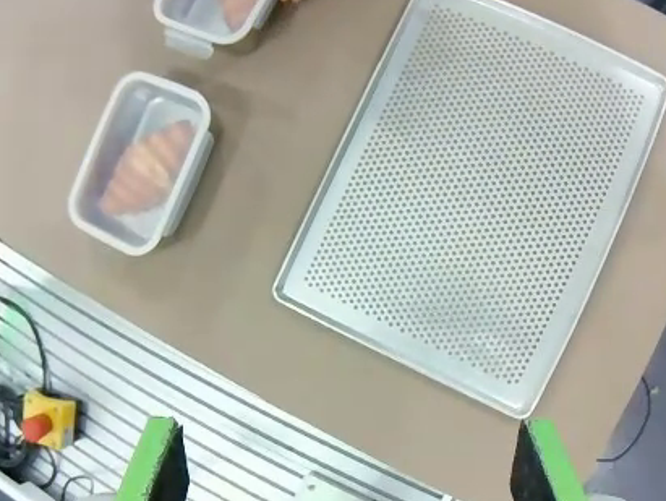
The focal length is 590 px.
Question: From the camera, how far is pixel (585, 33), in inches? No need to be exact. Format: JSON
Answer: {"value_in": 23}

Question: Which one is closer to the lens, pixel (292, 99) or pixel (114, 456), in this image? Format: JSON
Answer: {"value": "pixel (292, 99)"}

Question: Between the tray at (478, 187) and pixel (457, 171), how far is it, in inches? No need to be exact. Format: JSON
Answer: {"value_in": 1}

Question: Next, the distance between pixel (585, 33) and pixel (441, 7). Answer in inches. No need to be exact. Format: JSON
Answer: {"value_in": 7}

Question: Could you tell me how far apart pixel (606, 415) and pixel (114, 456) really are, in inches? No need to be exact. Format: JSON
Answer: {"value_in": 28}

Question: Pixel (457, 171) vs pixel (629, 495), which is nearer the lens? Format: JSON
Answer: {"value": "pixel (457, 171)"}

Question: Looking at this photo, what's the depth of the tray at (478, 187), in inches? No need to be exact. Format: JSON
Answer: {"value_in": 24}

